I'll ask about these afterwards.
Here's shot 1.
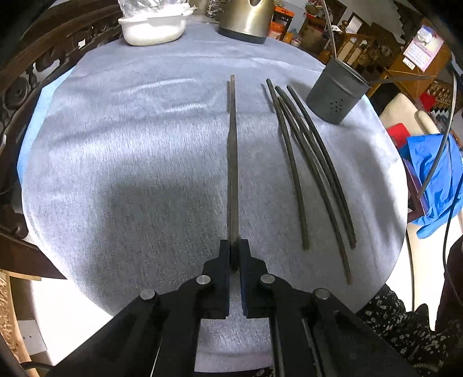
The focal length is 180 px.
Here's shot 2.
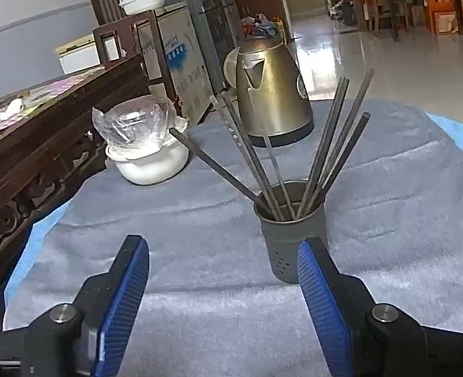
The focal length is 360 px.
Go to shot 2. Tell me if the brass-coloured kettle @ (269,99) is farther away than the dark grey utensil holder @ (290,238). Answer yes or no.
Yes.

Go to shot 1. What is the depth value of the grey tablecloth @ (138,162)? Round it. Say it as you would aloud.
Six inches.

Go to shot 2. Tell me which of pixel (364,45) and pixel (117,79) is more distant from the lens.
Pixel (364,45).

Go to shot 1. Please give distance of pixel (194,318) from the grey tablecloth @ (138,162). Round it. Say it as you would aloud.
Six inches.

